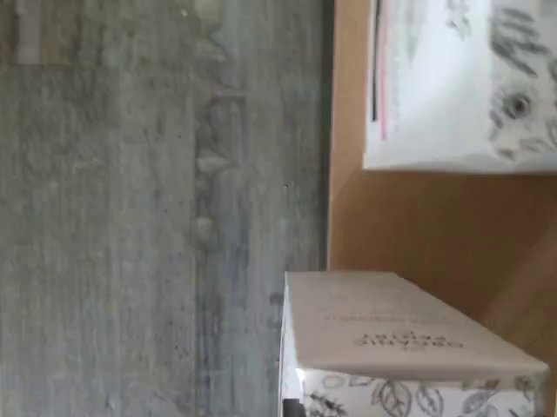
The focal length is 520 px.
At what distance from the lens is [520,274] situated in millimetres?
336

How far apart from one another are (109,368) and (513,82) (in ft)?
1.162

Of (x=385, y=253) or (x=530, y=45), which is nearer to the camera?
(x=530, y=45)

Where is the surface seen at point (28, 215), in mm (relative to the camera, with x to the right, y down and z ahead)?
(-188, -2, 385)

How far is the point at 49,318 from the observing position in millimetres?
392

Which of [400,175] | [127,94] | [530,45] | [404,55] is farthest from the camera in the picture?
[127,94]

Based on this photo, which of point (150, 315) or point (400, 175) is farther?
point (150, 315)

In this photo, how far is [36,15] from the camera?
1.230ft

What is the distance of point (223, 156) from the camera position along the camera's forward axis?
39.3cm

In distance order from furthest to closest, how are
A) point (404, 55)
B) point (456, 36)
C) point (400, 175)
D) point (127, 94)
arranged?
1. point (127, 94)
2. point (400, 175)
3. point (404, 55)
4. point (456, 36)

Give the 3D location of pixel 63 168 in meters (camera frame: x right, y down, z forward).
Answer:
(-0.162, -0.036, 0.384)

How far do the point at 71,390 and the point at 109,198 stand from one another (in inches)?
5.82

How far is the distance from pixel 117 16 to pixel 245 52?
9.5 cm

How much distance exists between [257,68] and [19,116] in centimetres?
17.4

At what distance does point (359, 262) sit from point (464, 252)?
0.067 metres

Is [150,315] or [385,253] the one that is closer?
[385,253]

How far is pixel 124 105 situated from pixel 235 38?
95 mm

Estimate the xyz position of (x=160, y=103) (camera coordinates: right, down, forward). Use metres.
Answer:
(-0.092, -0.084, 0.386)

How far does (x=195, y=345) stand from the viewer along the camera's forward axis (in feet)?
1.320

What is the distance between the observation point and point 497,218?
1.094ft

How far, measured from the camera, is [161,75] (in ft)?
1.262

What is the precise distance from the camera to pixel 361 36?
323 mm

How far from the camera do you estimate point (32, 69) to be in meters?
0.378
